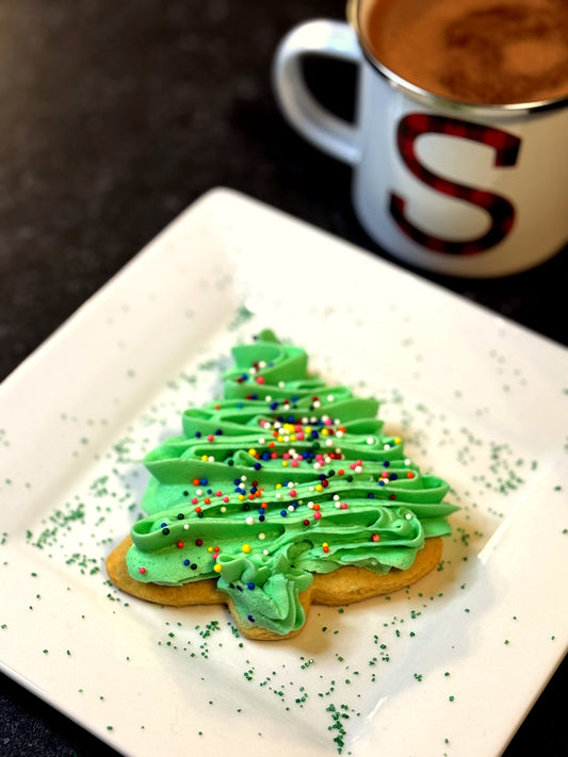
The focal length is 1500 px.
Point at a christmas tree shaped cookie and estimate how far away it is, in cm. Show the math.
Position in the image: (279, 500)
Edge pixels: (110, 555), (439, 478)
Span in the image = sqrt((439 - 110)^2 + (555 - 478)^2) = 338 px
Actual span ≈ 10.4 cm
Depth = focal length * actual span / span in the image = 1500 * 10.4 / 338 = 46.2 cm
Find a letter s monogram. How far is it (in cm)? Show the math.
Position in the image: (453, 187)
Edge pixels: (435, 116), (480, 251)
Span in the image = sqrt((480 - 435)^2 + (251 - 116)^2) = 142 px
Actual span ≈ 4.8 cm
Depth = focal length * actual span / span in the image = 1500 * 4.8 / 142 = 50.7 cm
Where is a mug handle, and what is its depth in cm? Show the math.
Position in the image: (302, 96)
Edge pixels: (307, 21), (327, 152)
Span in the image = sqrt((327 - 307)^2 + (152 - 21)^2) = 133 px
Actual span ≈ 4.9 cm
Depth = focal length * actual span / span in the image = 1500 * 4.9 / 133 = 55.3 cm
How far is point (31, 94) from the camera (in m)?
0.612
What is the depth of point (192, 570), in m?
0.450
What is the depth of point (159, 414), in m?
0.498
